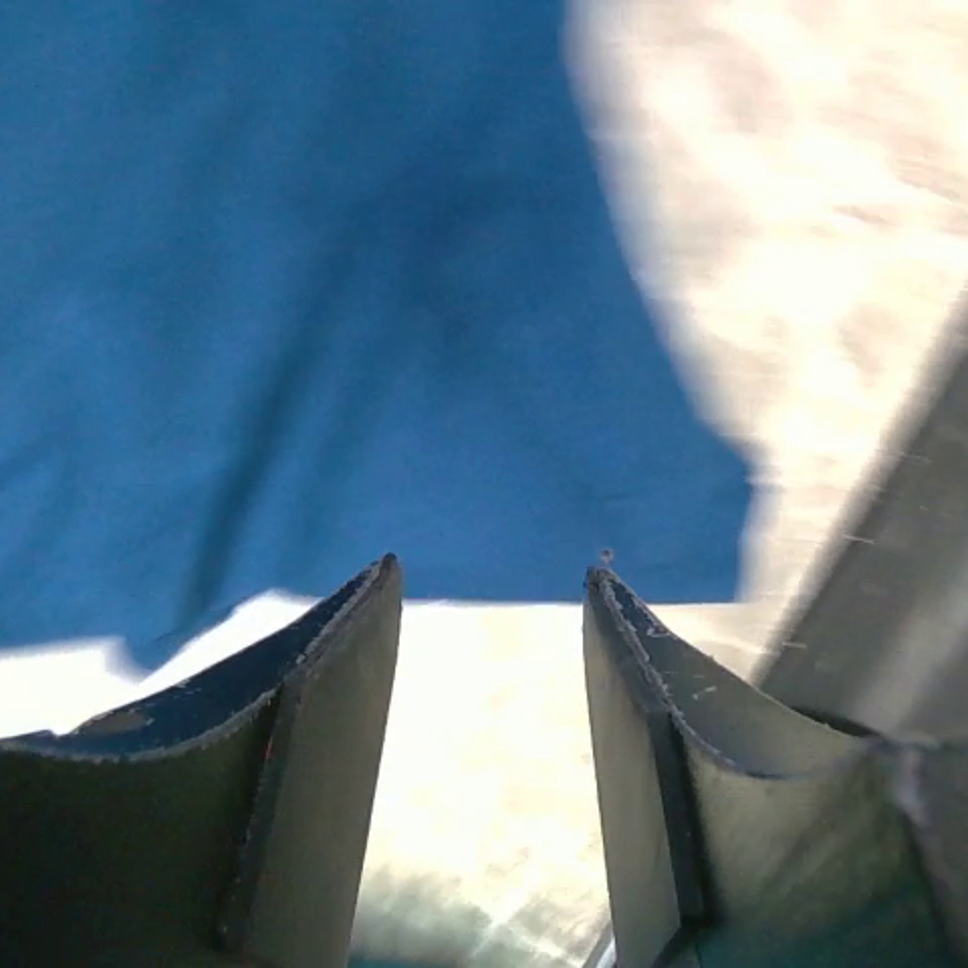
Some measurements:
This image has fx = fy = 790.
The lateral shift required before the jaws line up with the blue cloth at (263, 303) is 2.6 in to the left.
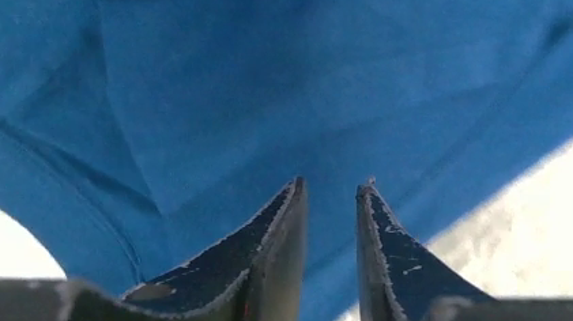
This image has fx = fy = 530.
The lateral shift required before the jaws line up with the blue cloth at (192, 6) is 1.8 in to the left.
